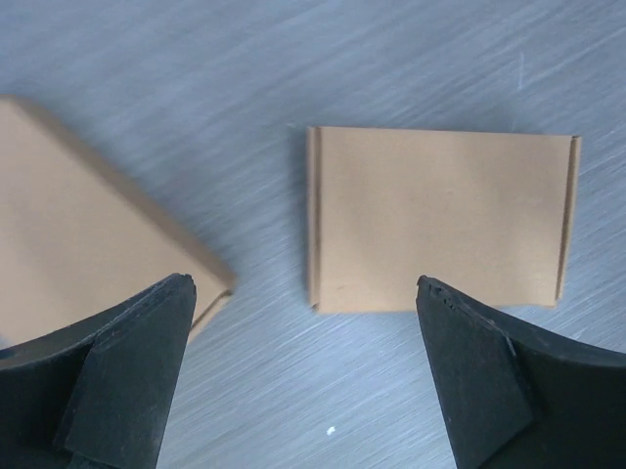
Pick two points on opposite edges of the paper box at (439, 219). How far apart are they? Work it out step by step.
Real size ≈ 20.3 cm
Opposite edges: (307, 219), (572, 219)
Apparent size = 572 - 307 = 265 px
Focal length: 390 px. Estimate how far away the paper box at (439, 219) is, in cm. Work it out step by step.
Depth = focal length * real size / apparent size = 390 * 20.3 / 265 = 29.9 cm
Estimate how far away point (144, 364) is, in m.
0.10
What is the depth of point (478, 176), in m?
0.28
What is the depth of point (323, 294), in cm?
28.1
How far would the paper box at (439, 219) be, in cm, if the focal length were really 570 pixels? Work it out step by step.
Depth = focal length * real size / apparent size = 570 * 20.3 / 265 = 43.7 cm
